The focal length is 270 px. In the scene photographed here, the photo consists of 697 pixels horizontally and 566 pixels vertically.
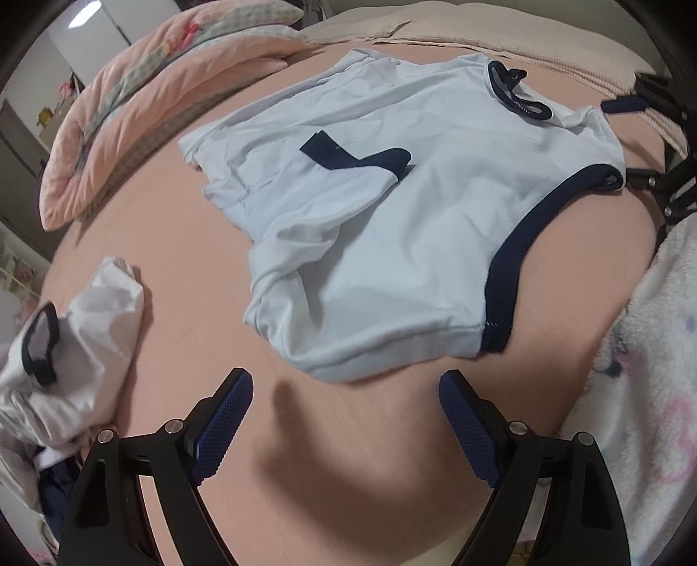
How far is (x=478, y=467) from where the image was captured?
65mm

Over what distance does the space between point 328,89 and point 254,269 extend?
0.30 meters

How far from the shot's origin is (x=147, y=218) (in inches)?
12.07

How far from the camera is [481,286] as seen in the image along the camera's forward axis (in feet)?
0.34

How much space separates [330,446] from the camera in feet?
0.37

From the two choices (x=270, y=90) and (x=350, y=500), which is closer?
(x=350, y=500)

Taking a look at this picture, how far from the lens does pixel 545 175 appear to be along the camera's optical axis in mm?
121

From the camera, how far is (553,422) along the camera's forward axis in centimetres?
8.6

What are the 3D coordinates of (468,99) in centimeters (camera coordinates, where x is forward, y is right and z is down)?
(16.8, 10.8, -17.3)

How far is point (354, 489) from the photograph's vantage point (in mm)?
101

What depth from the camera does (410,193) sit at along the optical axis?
0.13 m

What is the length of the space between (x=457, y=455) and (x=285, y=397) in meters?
0.09

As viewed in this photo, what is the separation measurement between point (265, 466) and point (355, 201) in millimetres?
149

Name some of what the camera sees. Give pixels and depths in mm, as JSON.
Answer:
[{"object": "bed", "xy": [183, 244], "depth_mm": 231}]

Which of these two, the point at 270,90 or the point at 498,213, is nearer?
the point at 498,213

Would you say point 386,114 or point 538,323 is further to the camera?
point 386,114

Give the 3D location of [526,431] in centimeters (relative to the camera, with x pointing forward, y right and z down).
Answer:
(6.1, 5.6, 4.1)

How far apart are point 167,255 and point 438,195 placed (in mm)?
259
